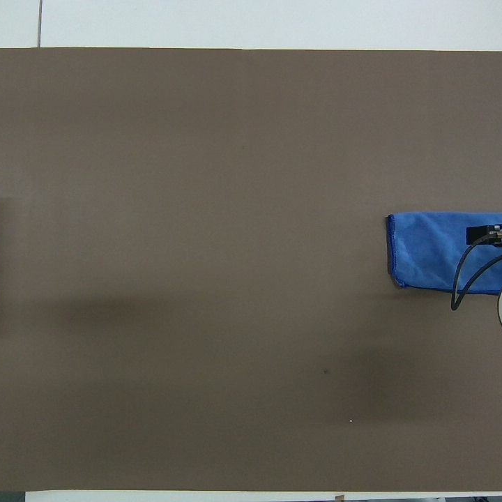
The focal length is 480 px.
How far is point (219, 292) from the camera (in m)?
0.849
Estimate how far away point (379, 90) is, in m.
0.889
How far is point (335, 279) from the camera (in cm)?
85.2
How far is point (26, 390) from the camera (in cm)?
81.9
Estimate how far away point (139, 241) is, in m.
0.862
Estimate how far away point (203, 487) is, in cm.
81.3
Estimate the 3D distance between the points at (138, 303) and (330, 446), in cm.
41.4
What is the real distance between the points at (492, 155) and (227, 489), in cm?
76.1
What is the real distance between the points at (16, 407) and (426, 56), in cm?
97.1
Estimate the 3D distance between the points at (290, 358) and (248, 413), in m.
0.118
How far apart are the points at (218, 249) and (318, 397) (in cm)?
31.1
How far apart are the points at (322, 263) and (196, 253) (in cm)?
22.5
